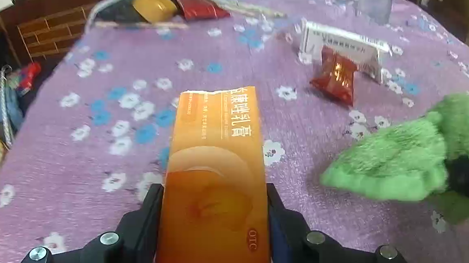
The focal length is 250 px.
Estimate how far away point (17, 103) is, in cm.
68.0
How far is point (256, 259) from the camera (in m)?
0.087
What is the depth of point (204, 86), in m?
0.269
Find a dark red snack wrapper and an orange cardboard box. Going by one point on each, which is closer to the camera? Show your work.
Dark red snack wrapper: pixel (333, 81), depth ≈ 22.8 cm
Orange cardboard box: pixel (213, 213), depth ≈ 10.0 cm
Comparison: 10.0 < 22.8
Closer: orange cardboard box
